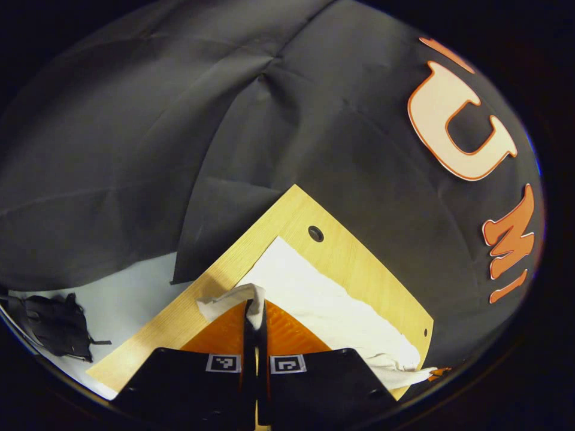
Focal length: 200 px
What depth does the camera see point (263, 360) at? Depth: 6.5 centimeters.
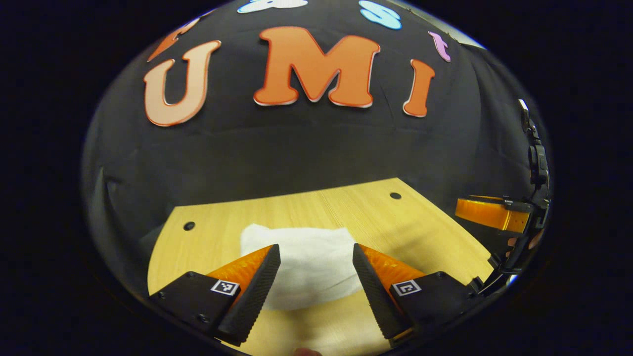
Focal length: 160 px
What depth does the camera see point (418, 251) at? Depth: 23.6 centimeters.
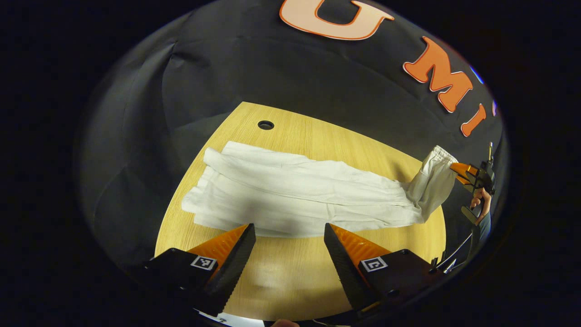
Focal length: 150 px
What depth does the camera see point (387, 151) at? Depth: 55.8 centimeters.
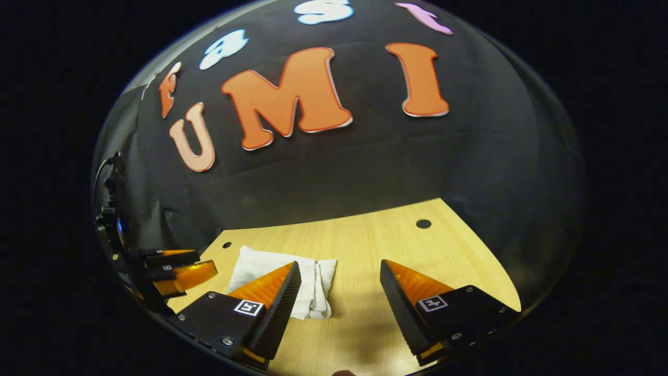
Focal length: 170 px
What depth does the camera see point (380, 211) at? Depth: 66.5 centimeters.
